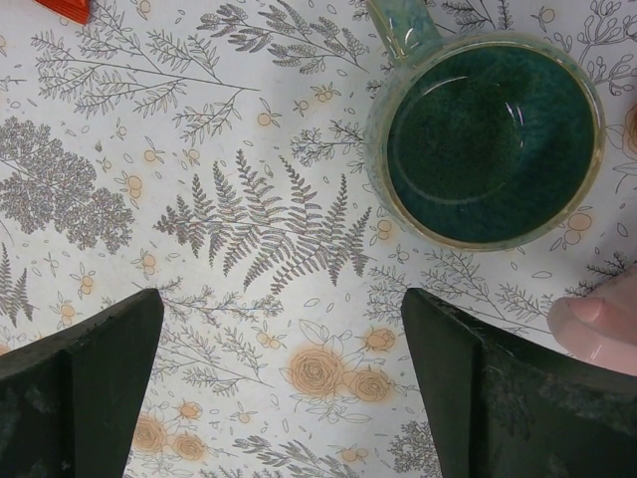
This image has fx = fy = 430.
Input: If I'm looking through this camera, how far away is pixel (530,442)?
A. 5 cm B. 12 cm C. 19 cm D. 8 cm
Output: D
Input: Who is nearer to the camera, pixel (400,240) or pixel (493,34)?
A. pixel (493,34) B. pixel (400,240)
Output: A
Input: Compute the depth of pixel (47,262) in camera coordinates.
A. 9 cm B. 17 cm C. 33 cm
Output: C
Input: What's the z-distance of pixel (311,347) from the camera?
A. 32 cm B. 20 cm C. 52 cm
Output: A
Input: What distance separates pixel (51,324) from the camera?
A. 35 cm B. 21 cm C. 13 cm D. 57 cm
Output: A
